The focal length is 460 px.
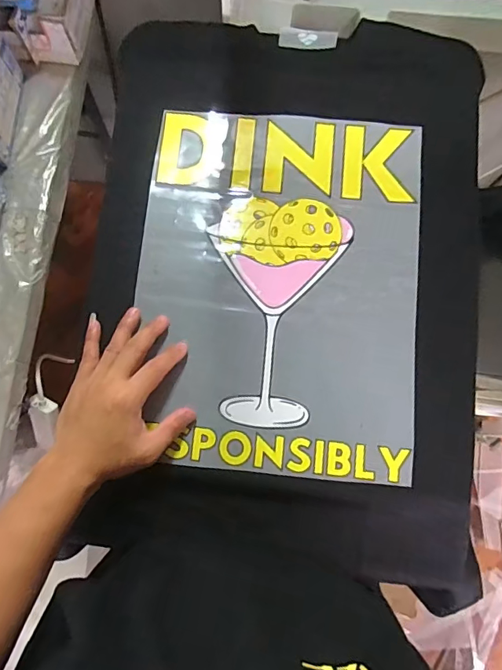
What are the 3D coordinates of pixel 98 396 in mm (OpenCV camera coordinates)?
(-139, 56, 410)

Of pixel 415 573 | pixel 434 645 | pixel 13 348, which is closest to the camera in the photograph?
pixel 415 573

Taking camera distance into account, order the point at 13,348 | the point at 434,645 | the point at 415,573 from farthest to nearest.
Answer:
the point at 434,645 > the point at 13,348 > the point at 415,573

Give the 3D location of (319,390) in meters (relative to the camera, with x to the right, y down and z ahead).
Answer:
(0.068, 0.056, 0.465)

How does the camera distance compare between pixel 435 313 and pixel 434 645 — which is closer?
pixel 435 313

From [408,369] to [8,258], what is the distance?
528mm

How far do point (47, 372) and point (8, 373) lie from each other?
0.118 m

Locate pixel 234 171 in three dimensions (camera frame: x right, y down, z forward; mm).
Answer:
(-19, -180, 516)

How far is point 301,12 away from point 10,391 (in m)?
0.682

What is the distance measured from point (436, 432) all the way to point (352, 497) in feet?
0.345

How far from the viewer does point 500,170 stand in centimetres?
108.2

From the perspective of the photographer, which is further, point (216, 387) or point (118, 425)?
point (216, 387)

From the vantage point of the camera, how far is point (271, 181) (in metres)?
0.515

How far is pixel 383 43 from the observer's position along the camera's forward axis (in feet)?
1.855

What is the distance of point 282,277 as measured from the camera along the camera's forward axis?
0.488 meters

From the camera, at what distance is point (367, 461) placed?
454mm

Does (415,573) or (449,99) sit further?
(449,99)

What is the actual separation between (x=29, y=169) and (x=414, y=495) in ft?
2.100

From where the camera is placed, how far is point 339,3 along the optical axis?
69.9 centimetres

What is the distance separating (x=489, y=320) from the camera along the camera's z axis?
602 millimetres

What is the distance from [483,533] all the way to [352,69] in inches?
46.12

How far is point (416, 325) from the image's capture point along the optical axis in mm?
482

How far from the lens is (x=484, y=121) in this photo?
105.2 centimetres
